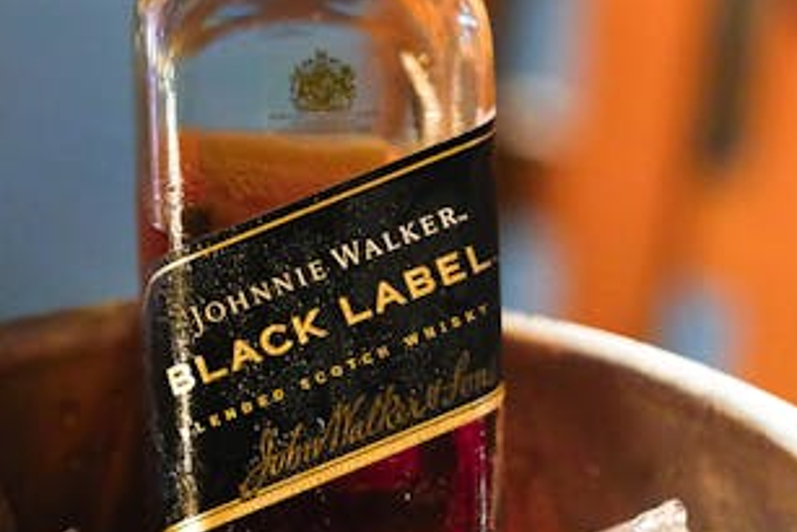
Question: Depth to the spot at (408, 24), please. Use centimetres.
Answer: 68.9 centimetres.

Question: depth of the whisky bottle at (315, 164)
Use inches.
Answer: 26.7 inches.

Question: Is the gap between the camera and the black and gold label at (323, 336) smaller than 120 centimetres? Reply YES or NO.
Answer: YES.

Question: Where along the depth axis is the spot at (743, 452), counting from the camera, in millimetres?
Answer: 615 millimetres.

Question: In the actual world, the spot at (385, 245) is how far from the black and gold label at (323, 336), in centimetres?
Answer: 2.2 centimetres.

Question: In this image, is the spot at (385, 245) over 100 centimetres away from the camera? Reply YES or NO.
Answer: NO.

